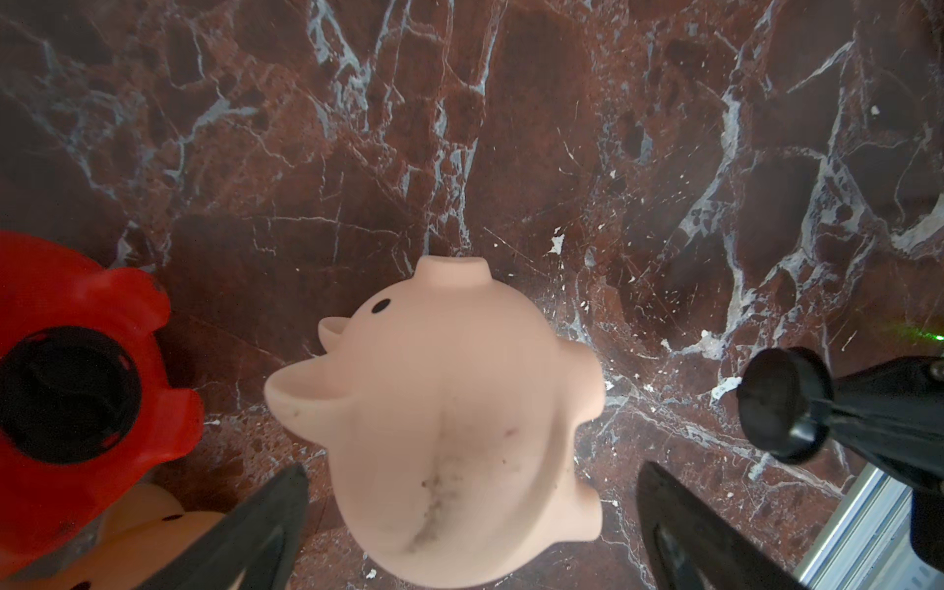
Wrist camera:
How much more must the gripper move forward for its fingers to be level with the peach-tan plastic piggy bank at (444,400)?
=> 1.1 centimetres
what correction lines the end effector up with the peach-tan plastic piggy bank at (444,400)? horizontal and vertical
=> left 0.8 centimetres, then up 1.8 centimetres
